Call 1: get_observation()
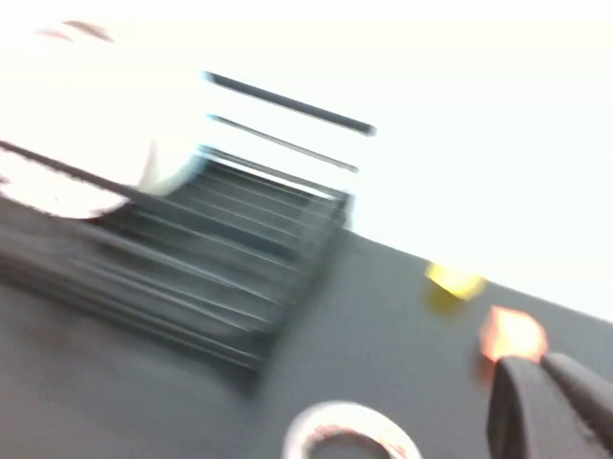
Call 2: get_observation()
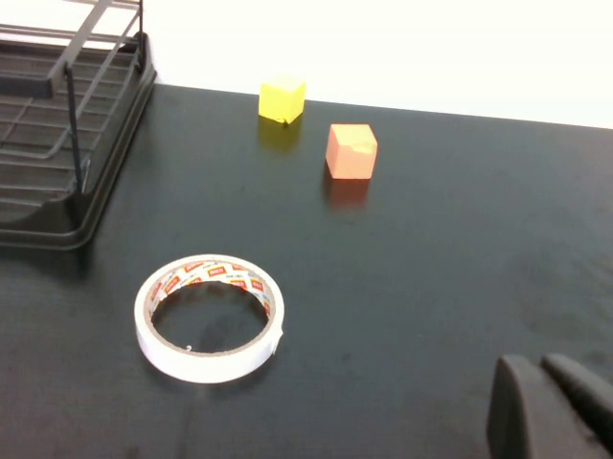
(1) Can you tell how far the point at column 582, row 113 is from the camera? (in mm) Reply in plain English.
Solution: I'd say 713 mm.
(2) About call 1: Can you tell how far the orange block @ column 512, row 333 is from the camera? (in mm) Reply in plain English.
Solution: It's about 560 mm away.
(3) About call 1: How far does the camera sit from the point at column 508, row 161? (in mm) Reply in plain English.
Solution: Approximately 656 mm.
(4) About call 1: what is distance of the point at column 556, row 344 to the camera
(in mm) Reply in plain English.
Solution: 621 mm from the camera.
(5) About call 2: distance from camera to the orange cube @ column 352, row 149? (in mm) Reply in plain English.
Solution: It's about 529 mm away.
